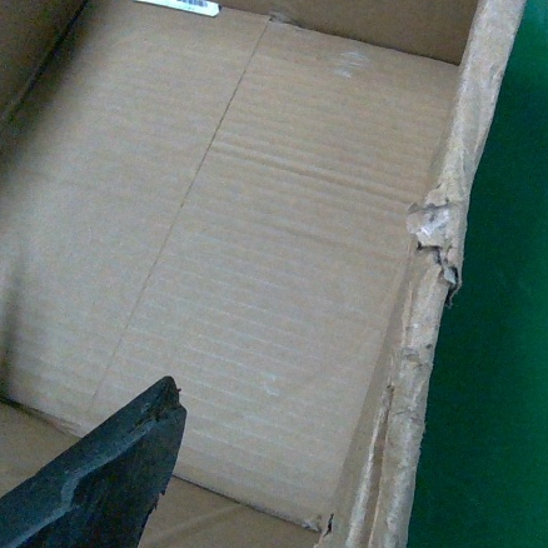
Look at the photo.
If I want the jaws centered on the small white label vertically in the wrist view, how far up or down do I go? The small white label is 66 millimetres up.
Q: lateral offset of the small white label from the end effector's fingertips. Maybe 136 millimetres to the left.
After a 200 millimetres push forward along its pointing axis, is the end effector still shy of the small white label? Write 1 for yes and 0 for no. 1
